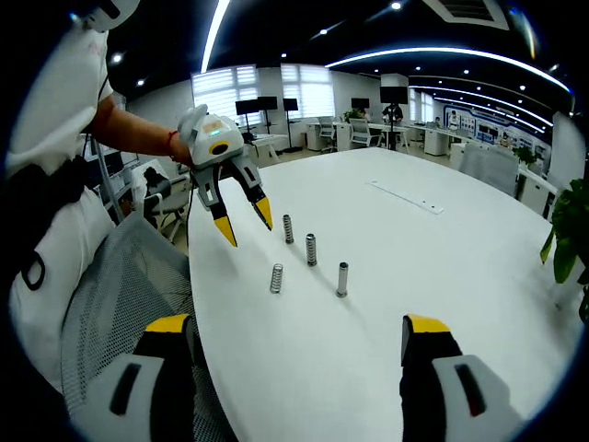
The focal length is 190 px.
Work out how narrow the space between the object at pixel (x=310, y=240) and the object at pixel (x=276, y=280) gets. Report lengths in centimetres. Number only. 4.3
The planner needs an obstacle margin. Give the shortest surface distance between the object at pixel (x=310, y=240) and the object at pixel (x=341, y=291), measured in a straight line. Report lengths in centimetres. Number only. 7.0
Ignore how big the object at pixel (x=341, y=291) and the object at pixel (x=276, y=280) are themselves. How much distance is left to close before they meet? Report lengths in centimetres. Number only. 8.4
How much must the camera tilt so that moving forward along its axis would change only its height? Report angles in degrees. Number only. 60
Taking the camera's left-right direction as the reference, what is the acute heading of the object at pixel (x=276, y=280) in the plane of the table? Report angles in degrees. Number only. 88
